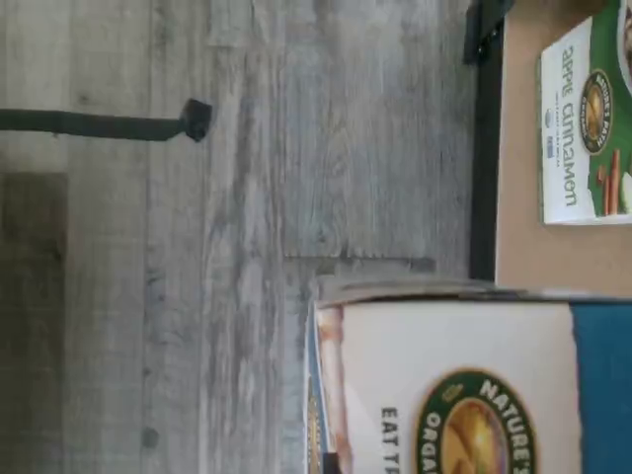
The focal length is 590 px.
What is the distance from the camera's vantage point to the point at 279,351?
1.669 feet

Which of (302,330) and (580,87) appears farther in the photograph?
(302,330)

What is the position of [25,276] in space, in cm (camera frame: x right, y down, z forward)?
(-25.1, 2.4, 50.3)

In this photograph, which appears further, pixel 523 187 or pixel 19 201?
pixel 19 201

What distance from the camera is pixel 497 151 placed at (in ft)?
1.478

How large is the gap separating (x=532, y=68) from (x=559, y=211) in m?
0.113

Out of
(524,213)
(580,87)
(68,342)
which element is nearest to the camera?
(580,87)

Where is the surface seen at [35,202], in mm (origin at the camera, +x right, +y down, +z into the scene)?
(-244, -38, 505)

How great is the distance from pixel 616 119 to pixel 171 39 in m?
0.360

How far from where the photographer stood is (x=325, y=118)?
516mm

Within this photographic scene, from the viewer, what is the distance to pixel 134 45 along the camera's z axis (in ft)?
1.679

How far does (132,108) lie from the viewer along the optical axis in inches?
20.09

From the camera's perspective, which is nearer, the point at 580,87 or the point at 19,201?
the point at 580,87

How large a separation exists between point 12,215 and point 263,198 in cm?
21.0

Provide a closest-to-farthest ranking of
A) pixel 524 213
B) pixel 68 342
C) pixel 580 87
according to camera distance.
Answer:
pixel 580 87 < pixel 524 213 < pixel 68 342

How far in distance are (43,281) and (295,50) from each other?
0.951 feet

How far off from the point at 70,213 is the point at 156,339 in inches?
5.05

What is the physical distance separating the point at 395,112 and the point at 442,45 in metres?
0.071

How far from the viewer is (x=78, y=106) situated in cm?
50.9

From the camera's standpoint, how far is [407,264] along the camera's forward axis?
51.6 cm

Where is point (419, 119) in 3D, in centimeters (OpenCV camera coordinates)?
(8.3, -11.1, 51.9)

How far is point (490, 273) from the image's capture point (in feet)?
1.492

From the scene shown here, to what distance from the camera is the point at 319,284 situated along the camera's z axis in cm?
51.2
